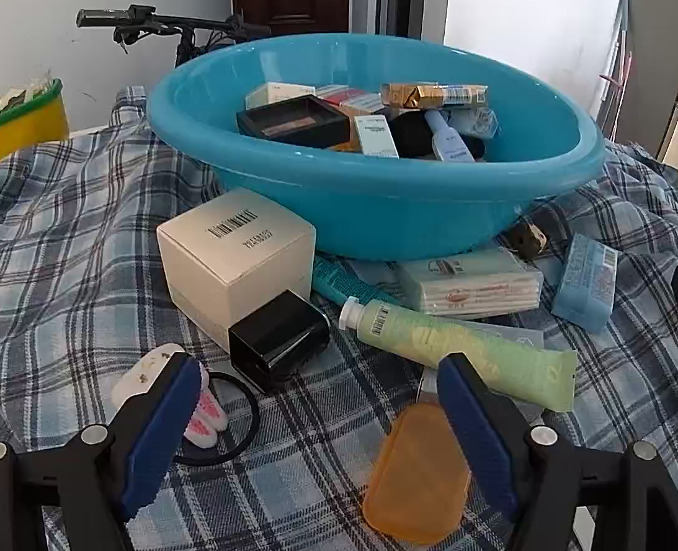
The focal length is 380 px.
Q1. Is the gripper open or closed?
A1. It's open.

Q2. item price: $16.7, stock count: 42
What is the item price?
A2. The item price is $16.7.

Q3. farther from camera: the tissue pack seen at <472, 282> or the cream box seen at <235, 252>?
A3. The tissue pack

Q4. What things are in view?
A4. Basin, boxes, tubes, plastic-wrapped pack, orange case, plaid cloth, handlebars, yellow container

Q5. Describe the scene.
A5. A large blue basin holding small boxes and packages sits on a plaid cloth. More items, including a white box, a pale green tube and an orange case, are spread in front of it. Two black gripper fingers with blue pads reach in from the bottom, and bicycle handlebars show in the background.

